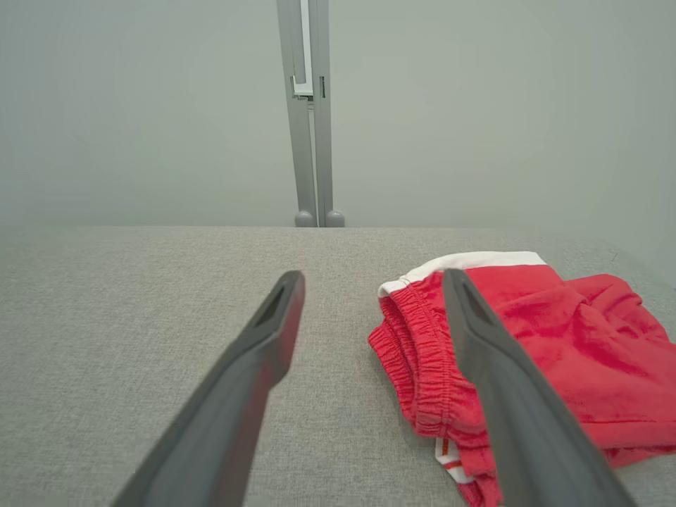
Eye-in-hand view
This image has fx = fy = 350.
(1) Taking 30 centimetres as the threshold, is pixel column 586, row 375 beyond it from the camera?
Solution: no
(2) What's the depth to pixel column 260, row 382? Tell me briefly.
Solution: About 7.8 centimetres.
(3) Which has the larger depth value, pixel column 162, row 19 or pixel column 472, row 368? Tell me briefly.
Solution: Looks like pixel column 162, row 19.
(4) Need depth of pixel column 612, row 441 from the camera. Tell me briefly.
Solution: Looks like 16.5 centimetres.
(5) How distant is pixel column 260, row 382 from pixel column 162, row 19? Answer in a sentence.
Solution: I'd say 69.0 centimetres.
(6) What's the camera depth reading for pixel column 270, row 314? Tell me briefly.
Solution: 9.3 centimetres, roughly.
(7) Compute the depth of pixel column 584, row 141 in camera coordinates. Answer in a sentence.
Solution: I'd estimate 64.1 centimetres.
